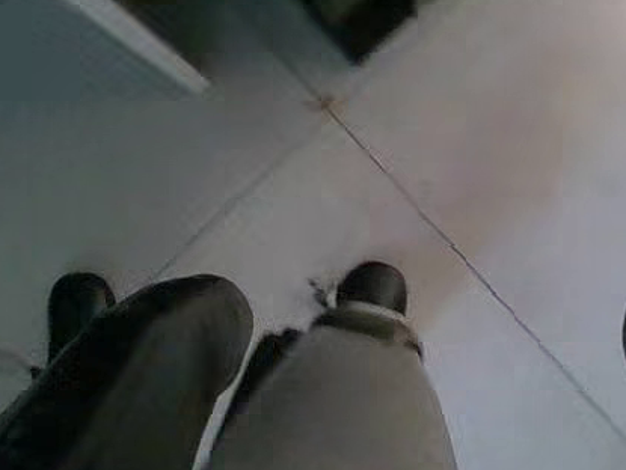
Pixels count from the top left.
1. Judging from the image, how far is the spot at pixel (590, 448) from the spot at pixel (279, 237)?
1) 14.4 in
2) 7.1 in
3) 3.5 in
1
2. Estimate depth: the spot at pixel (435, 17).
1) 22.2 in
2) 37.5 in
1
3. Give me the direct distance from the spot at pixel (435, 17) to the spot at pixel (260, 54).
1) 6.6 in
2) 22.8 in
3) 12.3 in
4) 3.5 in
1
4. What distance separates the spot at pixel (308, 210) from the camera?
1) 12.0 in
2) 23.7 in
2
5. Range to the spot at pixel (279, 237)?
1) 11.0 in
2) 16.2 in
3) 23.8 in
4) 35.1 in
3
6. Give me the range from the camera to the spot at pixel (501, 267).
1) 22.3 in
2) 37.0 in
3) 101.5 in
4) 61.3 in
1
